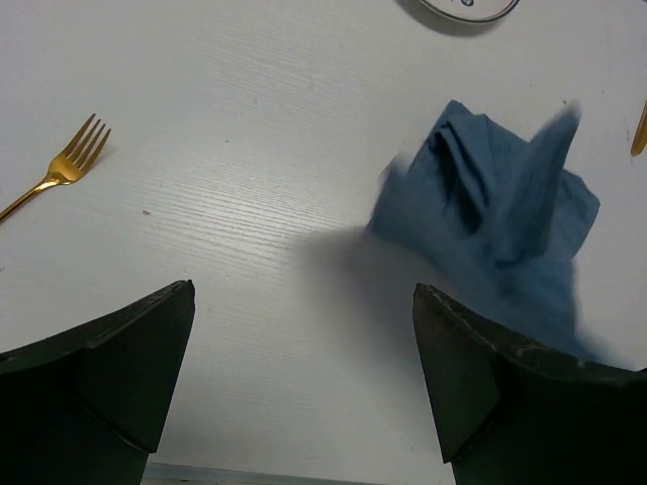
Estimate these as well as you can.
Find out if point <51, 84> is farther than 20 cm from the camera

yes

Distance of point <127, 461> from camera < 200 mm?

yes

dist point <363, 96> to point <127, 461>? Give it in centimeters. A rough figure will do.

41

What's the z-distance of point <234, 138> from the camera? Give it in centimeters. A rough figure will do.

39

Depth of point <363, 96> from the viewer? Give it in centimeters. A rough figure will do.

43

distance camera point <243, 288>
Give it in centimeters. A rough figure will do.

37

